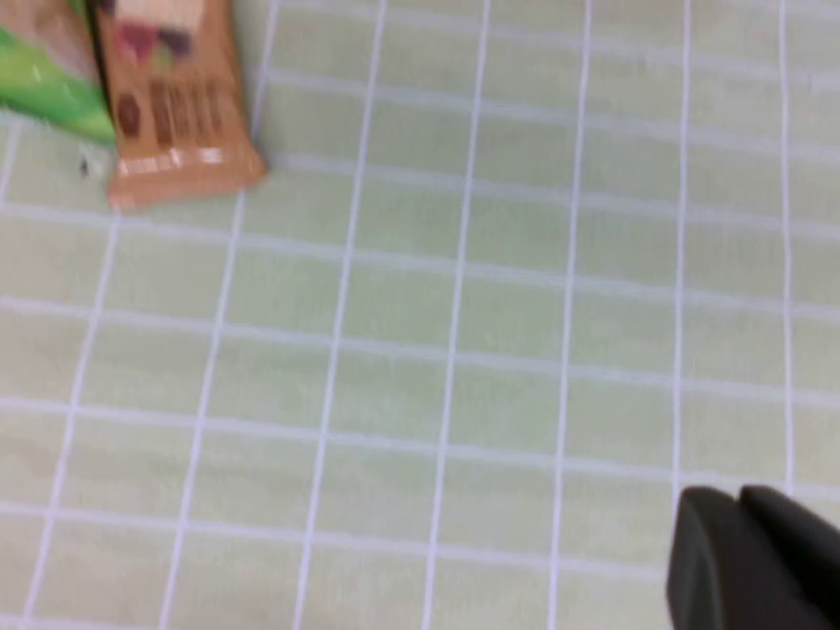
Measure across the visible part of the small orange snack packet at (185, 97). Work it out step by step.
Actual span ≈ 5.2 cm
Edges: (111, 104), (242, 92)
Span in the image = √((242 − 111)² + (104 − 92)²) = 132 px
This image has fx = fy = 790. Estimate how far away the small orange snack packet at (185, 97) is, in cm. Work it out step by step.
Distance from the camera = focal length × actual span ÷ span in the image = 790 × 5.2 ÷ 132 = 31.1 cm
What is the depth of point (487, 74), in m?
0.364
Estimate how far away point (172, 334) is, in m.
0.318
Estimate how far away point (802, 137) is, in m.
0.373
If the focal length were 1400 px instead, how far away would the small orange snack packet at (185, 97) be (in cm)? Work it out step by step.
Distance from the camera = focal length × actual span ÷ span in the image = 1400 × 5.2 ÷ 132 = 55.2 cm
